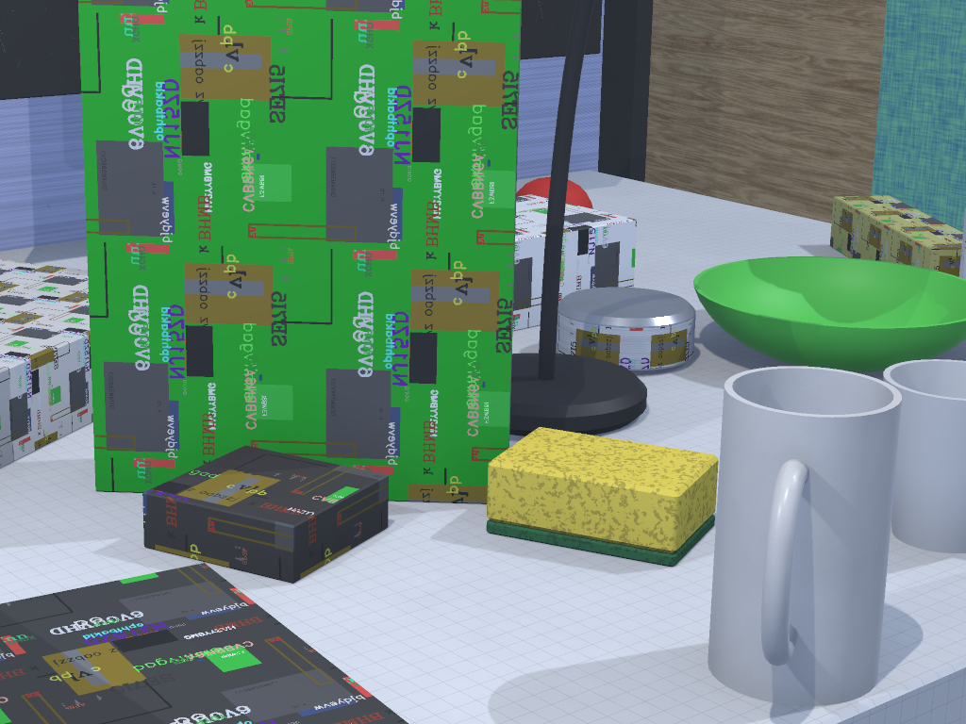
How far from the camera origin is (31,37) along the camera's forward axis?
126.1 cm

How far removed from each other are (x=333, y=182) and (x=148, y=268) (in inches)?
3.81

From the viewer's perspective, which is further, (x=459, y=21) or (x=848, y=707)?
(x=459, y=21)

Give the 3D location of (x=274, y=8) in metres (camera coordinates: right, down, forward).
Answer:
(-0.094, -0.159, 0.864)

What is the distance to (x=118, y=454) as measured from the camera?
3.036ft

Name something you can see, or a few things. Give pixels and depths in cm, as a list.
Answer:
- can (627, 328): 113.2 cm

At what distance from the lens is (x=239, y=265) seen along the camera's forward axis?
0.897 meters

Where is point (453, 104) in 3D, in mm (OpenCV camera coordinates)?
(-13, -117, 873)

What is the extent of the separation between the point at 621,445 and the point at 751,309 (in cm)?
35.9

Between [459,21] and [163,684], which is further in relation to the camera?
[459,21]

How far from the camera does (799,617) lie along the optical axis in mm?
715

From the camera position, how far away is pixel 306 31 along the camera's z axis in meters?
0.866

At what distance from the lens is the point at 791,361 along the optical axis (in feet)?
3.773

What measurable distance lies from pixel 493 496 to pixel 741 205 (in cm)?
81.6

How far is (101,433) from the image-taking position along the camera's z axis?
923mm

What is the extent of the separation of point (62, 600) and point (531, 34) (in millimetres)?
863

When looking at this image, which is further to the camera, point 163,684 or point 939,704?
point 939,704

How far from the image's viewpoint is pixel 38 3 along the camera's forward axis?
125.9 cm
